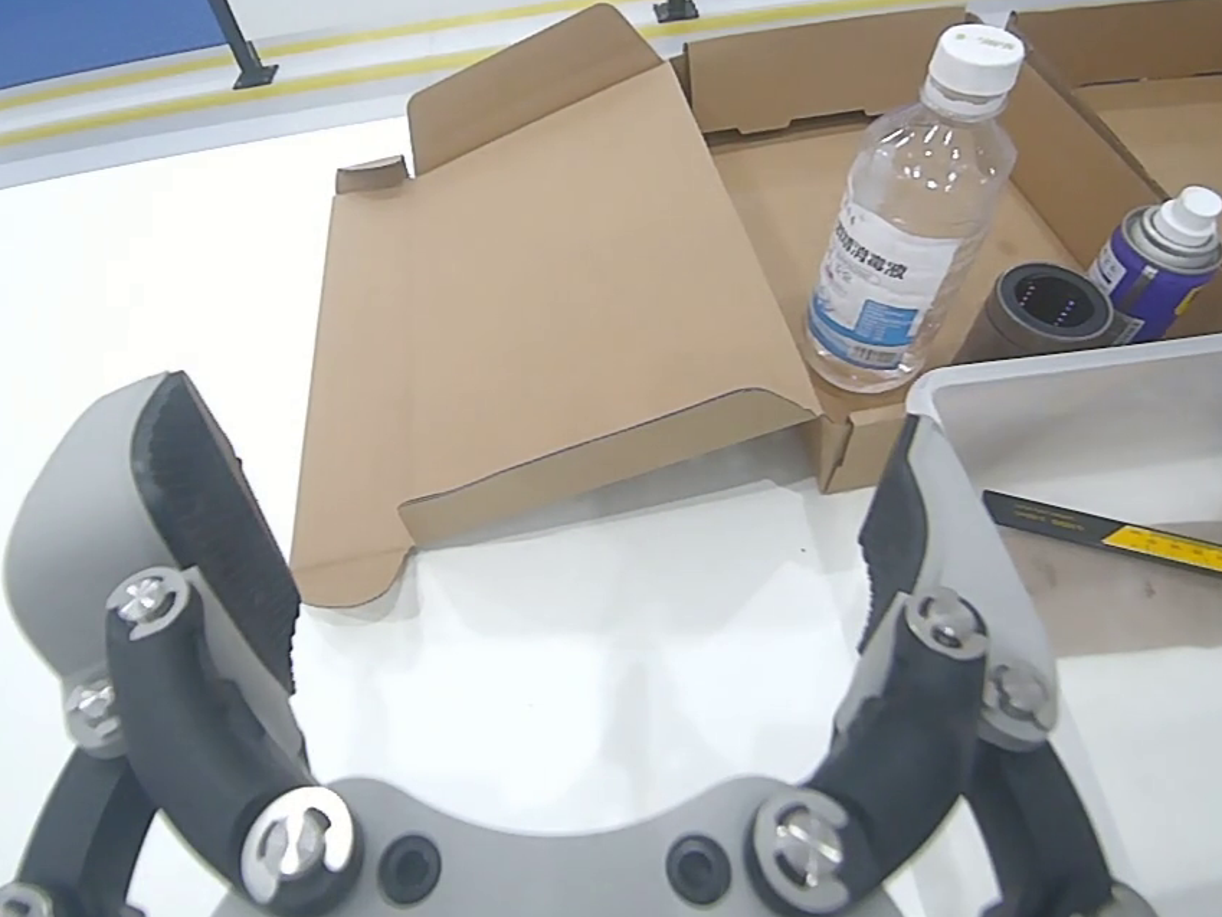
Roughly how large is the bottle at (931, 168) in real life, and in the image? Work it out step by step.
Real size: about 18.2 cm
Endpoints: (847, 390), (986, 25)
Size in pixels = sqrt((986 - 847)^2 + (390 - 25)^2) = 391 px
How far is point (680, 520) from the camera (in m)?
0.348
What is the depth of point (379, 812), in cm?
6.4
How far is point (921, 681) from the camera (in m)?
0.077
